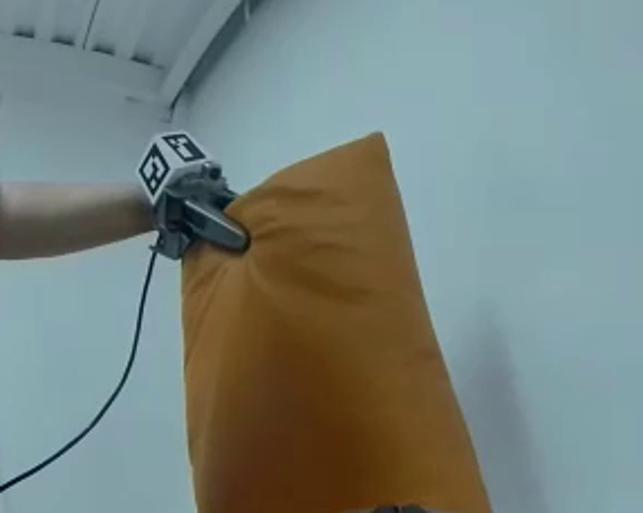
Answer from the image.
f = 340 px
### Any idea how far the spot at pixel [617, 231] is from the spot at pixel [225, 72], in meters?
Approximately 1.727 meters.

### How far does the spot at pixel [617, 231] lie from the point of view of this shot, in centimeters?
The camera is 38.3 centimeters from the spot at pixel [617, 231].

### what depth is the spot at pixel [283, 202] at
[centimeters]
42.8 centimeters or so.

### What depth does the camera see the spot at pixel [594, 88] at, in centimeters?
It's roughly 44.0 centimeters from the lens.

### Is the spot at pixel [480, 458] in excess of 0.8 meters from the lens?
no

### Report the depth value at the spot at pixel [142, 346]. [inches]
The depth is 59.3 inches.

